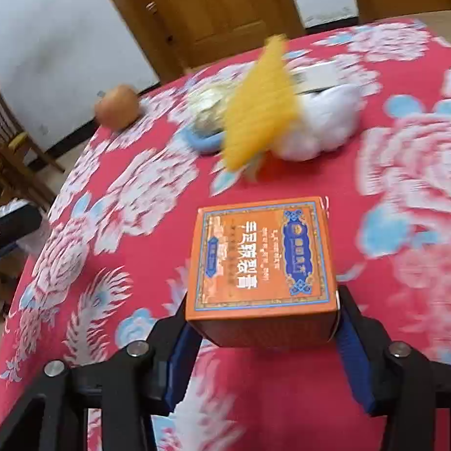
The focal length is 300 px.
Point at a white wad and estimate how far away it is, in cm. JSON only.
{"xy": [325, 122], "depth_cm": 19.2}
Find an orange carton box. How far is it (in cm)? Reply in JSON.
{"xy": [264, 268], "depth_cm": 9.0}
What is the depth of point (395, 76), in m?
0.256
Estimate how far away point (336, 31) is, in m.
0.369
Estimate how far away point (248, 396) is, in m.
0.133
